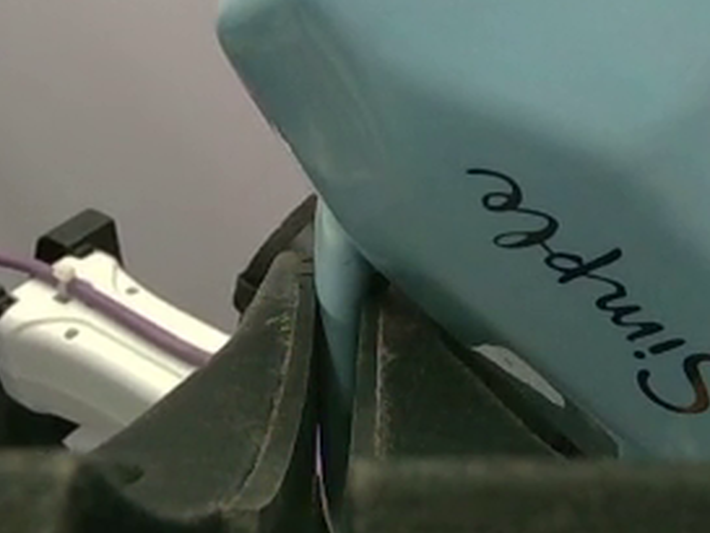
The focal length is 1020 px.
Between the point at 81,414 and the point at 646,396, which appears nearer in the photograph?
the point at 646,396

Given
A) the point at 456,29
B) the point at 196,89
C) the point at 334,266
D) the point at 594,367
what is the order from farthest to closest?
the point at 196,89 > the point at 334,266 > the point at 594,367 > the point at 456,29

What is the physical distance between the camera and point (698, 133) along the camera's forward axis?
84 millimetres

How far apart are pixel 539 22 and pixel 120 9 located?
64.2cm

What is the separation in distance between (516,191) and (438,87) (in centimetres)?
1.2

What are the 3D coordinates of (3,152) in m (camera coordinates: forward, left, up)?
(0.734, 0.251, 0.083)

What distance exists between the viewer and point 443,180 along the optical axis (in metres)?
0.091

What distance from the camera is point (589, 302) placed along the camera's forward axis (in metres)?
0.097

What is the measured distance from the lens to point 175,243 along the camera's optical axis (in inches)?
29.35

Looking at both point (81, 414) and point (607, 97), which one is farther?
point (81, 414)

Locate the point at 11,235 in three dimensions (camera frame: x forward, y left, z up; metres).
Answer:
(0.759, 0.251, 0.024)

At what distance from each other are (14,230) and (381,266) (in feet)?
2.290

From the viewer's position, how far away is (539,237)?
0.093m

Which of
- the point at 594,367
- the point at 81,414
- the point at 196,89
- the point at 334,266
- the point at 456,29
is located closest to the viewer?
the point at 456,29

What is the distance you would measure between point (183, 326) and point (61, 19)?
0.342 m

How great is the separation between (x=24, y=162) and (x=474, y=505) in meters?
0.744

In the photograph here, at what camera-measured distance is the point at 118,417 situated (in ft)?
1.422

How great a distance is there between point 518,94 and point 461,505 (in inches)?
2.13

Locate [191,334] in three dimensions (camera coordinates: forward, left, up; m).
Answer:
(0.433, 0.068, -0.027)

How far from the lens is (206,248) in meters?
0.743

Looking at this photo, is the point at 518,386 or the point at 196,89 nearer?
the point at 518,386

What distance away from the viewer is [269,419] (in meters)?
0.090

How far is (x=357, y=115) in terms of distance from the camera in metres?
0.089
